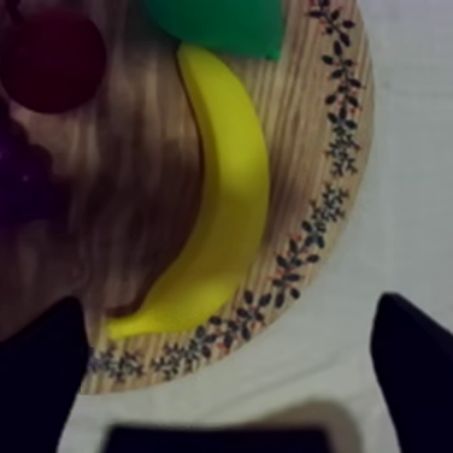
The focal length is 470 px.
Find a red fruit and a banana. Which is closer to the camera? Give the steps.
Red fruit: pixel (53, 58), depth ≈ 16.5 cm
Banana: pixel (203, 277), depth ≈ 21.6 cm
Comparison: 16.5 < 21.6
Closer to the camera: red fruit
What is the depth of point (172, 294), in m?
0.218
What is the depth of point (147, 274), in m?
0.236
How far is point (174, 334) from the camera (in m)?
0.241
